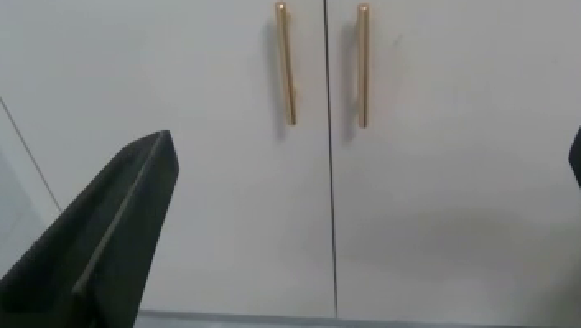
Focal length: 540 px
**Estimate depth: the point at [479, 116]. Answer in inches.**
24.3

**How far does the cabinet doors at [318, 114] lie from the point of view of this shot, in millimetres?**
645

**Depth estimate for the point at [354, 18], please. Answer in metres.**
0.553

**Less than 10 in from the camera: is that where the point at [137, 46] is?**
No.

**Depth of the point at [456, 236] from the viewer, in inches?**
30.2

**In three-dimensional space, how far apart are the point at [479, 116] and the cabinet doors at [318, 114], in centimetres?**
19.0

